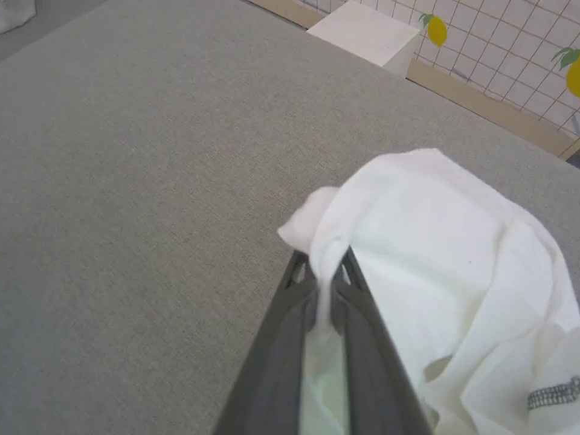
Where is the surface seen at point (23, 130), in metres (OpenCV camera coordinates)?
(-0.268, -0.088, 0.306)

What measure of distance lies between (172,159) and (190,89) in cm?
8.9

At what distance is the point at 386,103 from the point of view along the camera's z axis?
0.978ft

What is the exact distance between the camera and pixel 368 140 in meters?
0.27

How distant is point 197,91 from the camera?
1.013 ft

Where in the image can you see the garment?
(438, 242)

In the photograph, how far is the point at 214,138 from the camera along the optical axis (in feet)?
0.91

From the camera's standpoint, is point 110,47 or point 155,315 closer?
point 155,315

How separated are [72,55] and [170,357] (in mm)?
375

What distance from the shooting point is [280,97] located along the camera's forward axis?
0.983ft

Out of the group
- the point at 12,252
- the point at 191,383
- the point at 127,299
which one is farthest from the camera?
the point at 12,252

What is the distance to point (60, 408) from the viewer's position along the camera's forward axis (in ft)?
0.65

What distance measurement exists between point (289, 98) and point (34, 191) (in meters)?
0.25

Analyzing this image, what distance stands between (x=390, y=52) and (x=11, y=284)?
762 mm

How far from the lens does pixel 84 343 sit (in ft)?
0.69

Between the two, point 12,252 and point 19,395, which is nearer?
point 19,395

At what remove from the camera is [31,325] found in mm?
221

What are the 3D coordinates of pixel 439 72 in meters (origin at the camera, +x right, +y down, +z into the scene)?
(0.391, -0.380, 0.739)
